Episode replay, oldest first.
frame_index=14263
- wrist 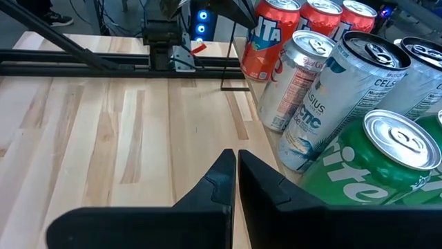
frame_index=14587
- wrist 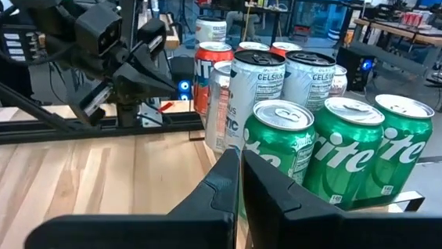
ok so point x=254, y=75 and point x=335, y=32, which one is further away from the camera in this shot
point x=335, y=32
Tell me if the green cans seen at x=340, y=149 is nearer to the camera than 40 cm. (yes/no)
yes
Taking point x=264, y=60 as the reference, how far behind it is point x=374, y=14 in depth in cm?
approx. 311.1 cm
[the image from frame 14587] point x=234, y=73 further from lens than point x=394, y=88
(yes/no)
no
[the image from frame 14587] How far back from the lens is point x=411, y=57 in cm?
approx. 314.7 cm
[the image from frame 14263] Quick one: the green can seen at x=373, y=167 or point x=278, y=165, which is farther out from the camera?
point x=278, y=165
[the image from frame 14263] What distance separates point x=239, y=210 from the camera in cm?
approx. 38.0 cm
